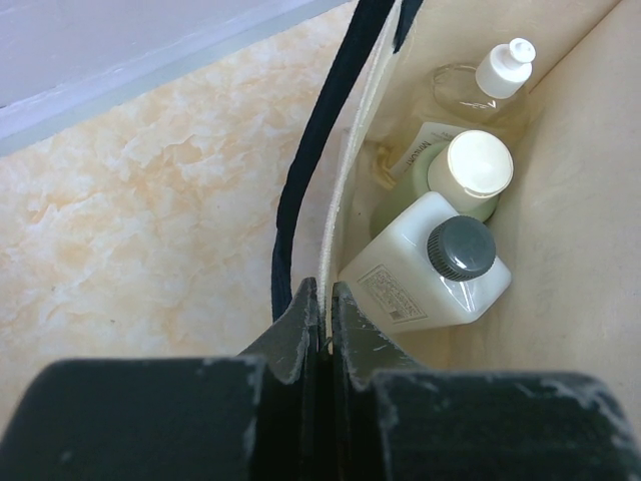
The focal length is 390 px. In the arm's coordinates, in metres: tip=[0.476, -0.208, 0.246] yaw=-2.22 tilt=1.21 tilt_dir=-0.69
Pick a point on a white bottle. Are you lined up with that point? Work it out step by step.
White bottle: at (431, 273)
Where the gripper would land if it went straight down: (301, 341)
Offset right in the picture ≈ 0.064 m
Offset up in the picture ≈ 0.025 m
Picture right, in the arm's axes = (cos(yaw), sin(yaw)) = (cos(-2.22), sin(-2.22)) = (-0.605, -0.797)
Picture up, in the arm's axes = (-sin(yaw), cos(yaw)) = (0.797, -0.605)
Move = offset right × picture right + offset up × picture up = 0.064 × (-0.605, -0.797) + 0.025 × (0.797, -0.605) = (-0.019, -0.066) m
New position = tip + move = (0.476, -0.208) + (-0.019, -0.066) = (0.457, -0.274) m
Length of the move = √((-0.019)² + (-0.066)²) = 0.069 m
Lined up (within 0.02 m)? 0.069 ≥ 0.02, so no
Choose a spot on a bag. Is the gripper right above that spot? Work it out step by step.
Bag: at (564, 224)
Where the gripper would land if it went straight down: (301, 341)
Offset right in the picture ≈ 0.139 m
Offset up in the picture ≈ 0.052 m
Picture right, in the arm's axes = (cos(yaw), sin(yaw)) = (cos(-2.22), sin(-2.22)) = (-0.605, -0.797)
Picture up, in the arm's axes = (-sin(yaw), cos(yaw)) = (0.797, -0.605)
Move = offset right × picture right + offset up × picture up = 0.139 × (-0.605, -0.797) + 0.052 × (0.797, -0.605) = (-0.043, -0.142) m
New position = tip + move = (0.476, -0.208) + (-0.043, -0.142) = (0.433, -0.350) m
Length of the move = √((-0.043)² + (-0.142)²) = 0.148 m
Lined up (within 0.02 m)? 0.148 ≥ 0.02, so no
